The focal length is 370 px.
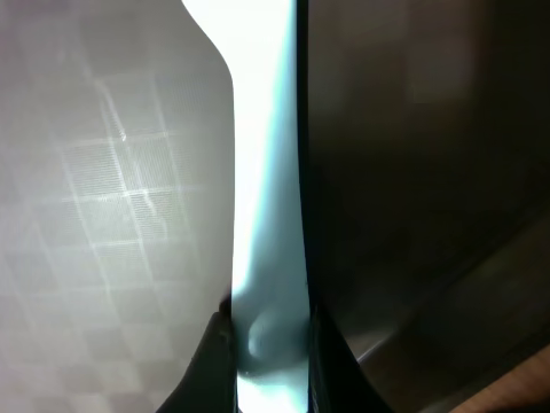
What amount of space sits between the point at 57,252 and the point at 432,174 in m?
0.091

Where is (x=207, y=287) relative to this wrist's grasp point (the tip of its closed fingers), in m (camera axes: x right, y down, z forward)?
(-0.018, -0.014, -0.001)

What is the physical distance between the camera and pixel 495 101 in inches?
2.84

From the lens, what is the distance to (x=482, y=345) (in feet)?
0.277

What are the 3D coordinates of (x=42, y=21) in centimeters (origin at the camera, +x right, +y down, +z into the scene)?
(-4.5, -3.6, 7.2)

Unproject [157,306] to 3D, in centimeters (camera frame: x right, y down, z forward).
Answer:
(-3.1, 2.6, 9.7)

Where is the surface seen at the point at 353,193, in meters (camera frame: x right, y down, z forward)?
(0.017, -0.003, 0.081)

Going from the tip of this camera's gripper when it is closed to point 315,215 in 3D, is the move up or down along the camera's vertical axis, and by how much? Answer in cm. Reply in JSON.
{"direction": "up", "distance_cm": 3.2}

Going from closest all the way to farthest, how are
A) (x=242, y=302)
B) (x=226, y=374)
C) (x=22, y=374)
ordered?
1. (x=226, y=374)
2. (x=242, y=302)
3. (x=22, y=374)

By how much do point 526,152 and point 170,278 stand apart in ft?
0.280

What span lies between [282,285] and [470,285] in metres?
0.044

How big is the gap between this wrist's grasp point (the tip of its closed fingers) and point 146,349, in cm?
3.8

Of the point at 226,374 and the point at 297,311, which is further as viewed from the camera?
the point at 297,311

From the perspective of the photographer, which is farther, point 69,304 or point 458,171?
point 69,304

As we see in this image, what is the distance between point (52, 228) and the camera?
90 millimetres

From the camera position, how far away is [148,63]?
7.4 centimetres

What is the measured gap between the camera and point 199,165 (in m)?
0.081

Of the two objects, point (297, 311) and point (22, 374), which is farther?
point (22, 374)

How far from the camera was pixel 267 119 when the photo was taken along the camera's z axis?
0.075 meters

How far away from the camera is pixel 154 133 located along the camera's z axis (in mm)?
79

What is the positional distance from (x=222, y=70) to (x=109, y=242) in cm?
5.0

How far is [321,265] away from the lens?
8.9cm

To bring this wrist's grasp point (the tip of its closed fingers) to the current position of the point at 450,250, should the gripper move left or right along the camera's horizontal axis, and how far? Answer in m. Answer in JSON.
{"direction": "right", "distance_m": 0.040}

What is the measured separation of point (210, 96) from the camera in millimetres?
75

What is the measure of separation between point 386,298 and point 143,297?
0.062 metres

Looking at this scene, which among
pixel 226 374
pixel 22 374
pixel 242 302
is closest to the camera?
pixel 226 374

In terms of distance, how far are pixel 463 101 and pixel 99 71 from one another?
7.3cm
